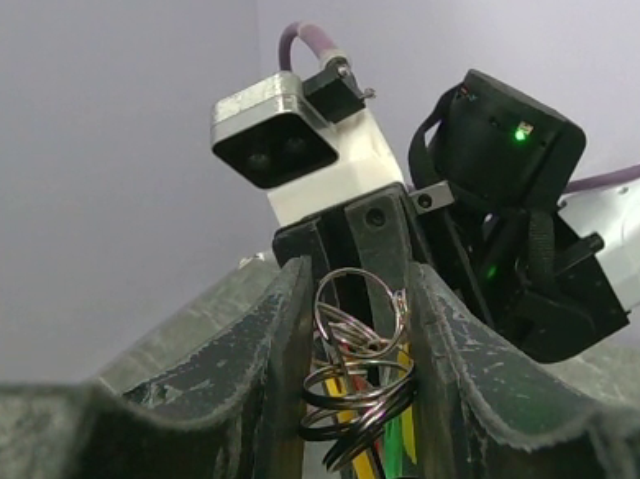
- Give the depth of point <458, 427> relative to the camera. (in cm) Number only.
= 7
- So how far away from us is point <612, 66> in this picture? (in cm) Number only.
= 71
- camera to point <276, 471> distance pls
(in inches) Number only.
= 4
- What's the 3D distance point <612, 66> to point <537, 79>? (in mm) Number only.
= 89
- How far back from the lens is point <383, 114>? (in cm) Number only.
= 89
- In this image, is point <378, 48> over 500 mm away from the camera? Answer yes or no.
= Yes
